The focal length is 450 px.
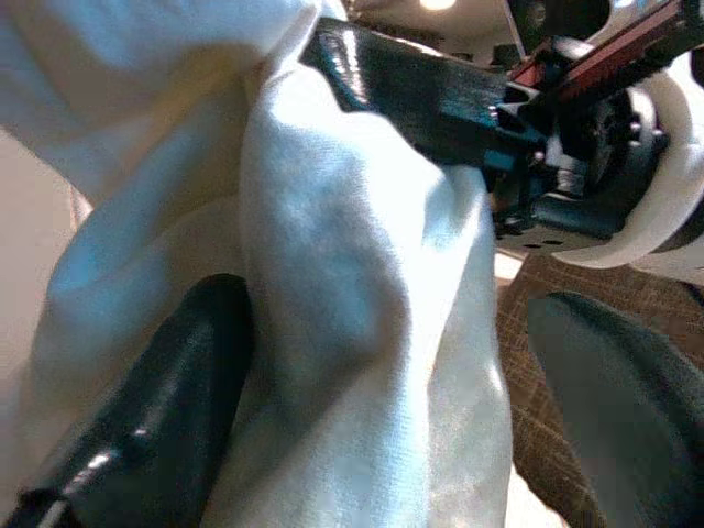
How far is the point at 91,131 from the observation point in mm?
103

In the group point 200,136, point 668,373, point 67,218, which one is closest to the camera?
point 668,373

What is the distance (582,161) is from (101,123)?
11.4 cm

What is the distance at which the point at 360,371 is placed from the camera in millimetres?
74

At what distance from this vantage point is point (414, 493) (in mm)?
67

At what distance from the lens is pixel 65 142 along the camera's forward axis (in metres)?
0.104

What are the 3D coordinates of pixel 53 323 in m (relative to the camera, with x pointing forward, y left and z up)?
(0.099, 0.067, -0.014)

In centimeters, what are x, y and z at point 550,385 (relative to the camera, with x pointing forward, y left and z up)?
(9.5, -4.1, -2.6)

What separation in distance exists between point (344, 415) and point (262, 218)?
0.116 feet

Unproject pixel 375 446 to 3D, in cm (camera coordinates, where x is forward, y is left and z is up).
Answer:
(6.7, -0.3, -2.7)

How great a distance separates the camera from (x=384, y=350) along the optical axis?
0.240ft

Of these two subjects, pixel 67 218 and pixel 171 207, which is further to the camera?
pixel 67 218

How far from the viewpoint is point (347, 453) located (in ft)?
0.222

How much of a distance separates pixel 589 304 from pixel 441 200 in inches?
1.42

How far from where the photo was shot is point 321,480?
0.066 m

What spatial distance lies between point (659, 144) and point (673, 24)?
0.041 metres

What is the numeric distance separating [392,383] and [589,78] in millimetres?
79

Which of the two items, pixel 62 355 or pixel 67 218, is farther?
pixel 67 218

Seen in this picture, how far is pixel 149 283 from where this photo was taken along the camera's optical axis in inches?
3.85

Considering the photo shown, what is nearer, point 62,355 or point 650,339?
point 650,339

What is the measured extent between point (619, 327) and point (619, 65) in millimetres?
53

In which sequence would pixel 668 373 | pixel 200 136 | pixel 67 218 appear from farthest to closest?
pixel 67 218 → pixel 200 136 → pixel 668 373

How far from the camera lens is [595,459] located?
0.257 ft
